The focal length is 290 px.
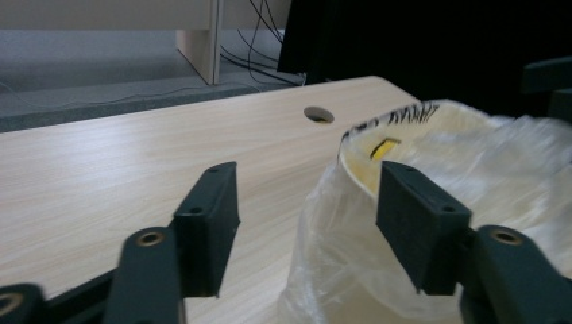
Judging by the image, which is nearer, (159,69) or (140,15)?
(140,15)

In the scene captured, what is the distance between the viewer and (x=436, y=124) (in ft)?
0.696

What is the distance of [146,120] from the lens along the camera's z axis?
365 millimetres

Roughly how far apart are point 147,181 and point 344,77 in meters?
1.352

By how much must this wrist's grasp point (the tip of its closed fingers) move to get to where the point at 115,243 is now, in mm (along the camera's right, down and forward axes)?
(-150, 59, 125)

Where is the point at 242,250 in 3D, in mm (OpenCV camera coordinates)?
(-39, 78, 258)

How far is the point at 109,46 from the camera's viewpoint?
6.083ft

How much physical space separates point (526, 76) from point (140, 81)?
1748 millimetres

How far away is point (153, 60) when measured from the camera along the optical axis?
72.60 inches

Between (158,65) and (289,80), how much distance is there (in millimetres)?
820

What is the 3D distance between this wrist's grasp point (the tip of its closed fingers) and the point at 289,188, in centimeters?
21.5

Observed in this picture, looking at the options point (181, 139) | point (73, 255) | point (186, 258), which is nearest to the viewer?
point (186, 258)

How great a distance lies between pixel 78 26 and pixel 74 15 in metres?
0.043

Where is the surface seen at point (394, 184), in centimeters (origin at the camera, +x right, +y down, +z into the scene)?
(3.4, 0.7, 9.2)

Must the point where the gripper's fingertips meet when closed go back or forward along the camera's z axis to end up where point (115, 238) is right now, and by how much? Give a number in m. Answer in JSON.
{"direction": "forward", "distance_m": 0.129}

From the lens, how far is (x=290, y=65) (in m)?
1.662

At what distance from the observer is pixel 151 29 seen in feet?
4.622

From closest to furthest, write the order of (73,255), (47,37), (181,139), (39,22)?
(73,255)
(181,139)
(39,22)
(47,37)

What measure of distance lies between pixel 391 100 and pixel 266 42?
1.838 m

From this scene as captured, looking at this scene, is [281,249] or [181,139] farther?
[181,139]

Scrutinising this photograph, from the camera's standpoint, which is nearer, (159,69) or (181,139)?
(181,139)

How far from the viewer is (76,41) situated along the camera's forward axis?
1814 millimetres

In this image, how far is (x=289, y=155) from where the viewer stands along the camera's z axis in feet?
1.219

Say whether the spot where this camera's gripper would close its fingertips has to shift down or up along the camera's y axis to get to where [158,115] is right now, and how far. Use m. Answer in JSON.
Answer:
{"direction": "up", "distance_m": 0.068}

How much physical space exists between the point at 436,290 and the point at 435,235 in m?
0.017

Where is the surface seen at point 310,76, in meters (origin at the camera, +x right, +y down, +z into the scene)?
(0.138, -0.475, 1.618)

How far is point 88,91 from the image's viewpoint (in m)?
1.454
